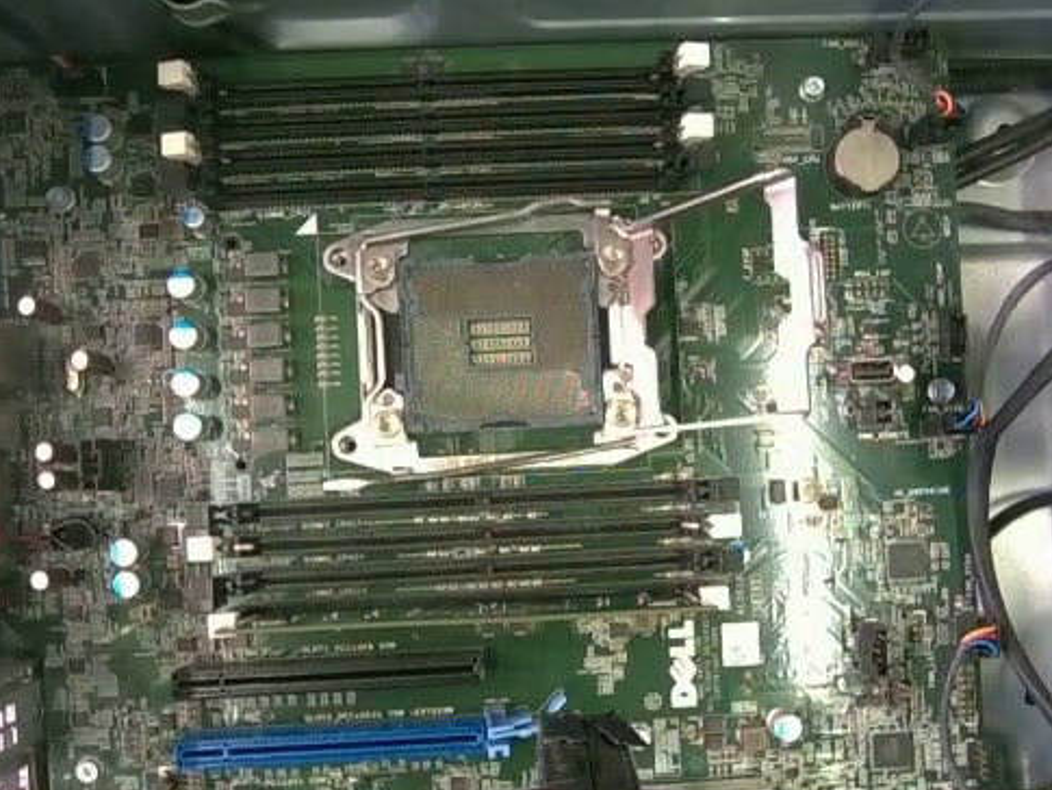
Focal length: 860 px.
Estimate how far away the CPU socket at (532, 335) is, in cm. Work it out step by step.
Actual size ~ 8.6 cm
Endpoints: (357, 345), (646, 330)
Size in pixels = sqrt((646 - 357)**2 + (345 - 330)**2) = 289 px
Distance from the camera = focal length * actual size / size in pixels = 860 * 8.6 / 289 = 25.6 cm
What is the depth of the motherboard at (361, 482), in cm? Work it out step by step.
Actual size ~ 28.4 cm
Endpoints: (14, 500), (961, 452)
Size in pixels = sqrt((961 - 14)**2 + (500 - 452)**2) = 948 px
Distance from the camera = focal length * actual size / size in pixels = 860 * 28.4 / 948 = 25.8 cm
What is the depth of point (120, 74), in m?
0.25
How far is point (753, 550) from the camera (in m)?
0.26
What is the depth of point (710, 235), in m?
0.26
